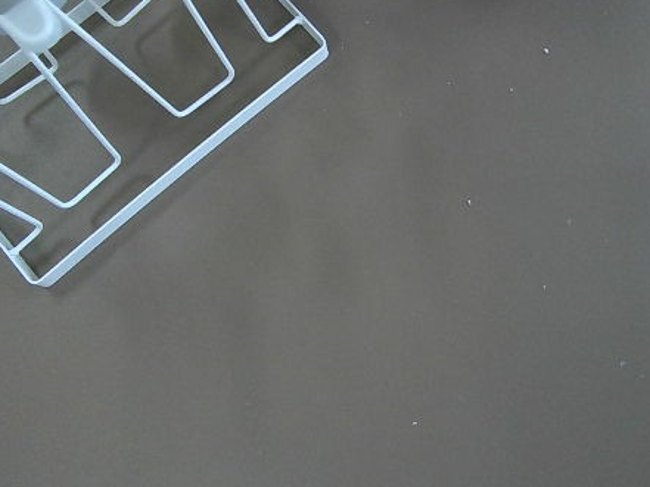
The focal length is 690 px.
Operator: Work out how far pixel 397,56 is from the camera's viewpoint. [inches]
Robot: From the viewpoint of this photo, pixel 397,56 is 17.0 inches away.
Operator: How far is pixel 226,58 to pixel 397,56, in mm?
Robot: The segment joining pixel 226,58 and pixel 397,56 has a length of 110 millimetres.
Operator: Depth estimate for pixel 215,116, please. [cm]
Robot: The z-distance from the camera to pixel 215,116 is 43.7 centimetres.
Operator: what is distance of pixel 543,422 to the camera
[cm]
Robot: Pixel 543,422 has a depth from the camera of 38.0 centimetres.
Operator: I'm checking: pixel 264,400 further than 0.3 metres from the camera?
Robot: yes
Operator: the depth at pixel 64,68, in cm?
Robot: The z-distance from the camera to pixel 64,68 is 45.4 centimetres.
